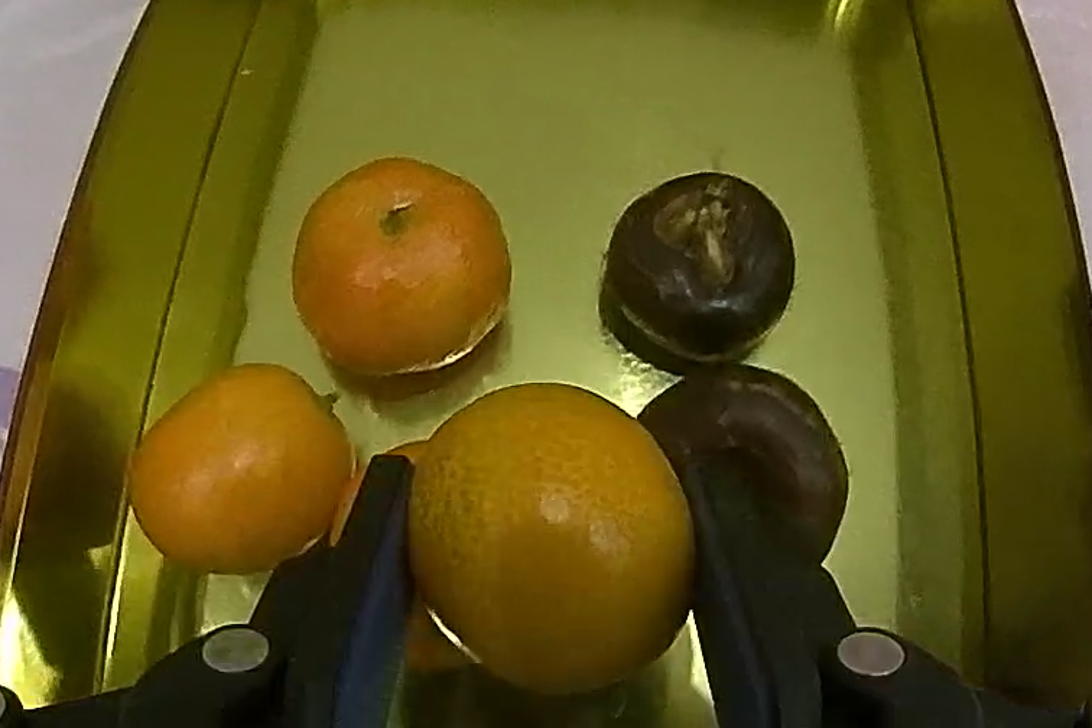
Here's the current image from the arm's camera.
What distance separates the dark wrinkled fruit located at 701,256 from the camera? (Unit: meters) I'd estimate 0.167 meters.
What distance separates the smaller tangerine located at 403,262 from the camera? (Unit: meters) I'd estimate 0.153 meters.
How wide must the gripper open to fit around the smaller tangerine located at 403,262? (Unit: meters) 0.040 meters
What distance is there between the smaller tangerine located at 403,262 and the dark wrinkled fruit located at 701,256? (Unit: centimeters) Roughly 5.6 centimeters.
